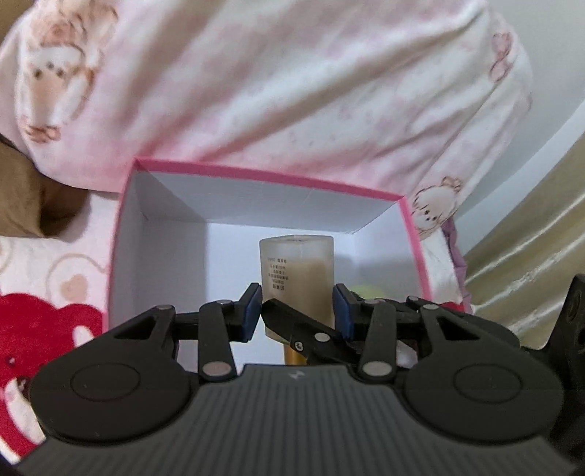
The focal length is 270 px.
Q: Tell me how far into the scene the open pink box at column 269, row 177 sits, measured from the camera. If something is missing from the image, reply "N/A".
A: 9.3 in
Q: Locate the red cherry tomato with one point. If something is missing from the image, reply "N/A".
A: N/A
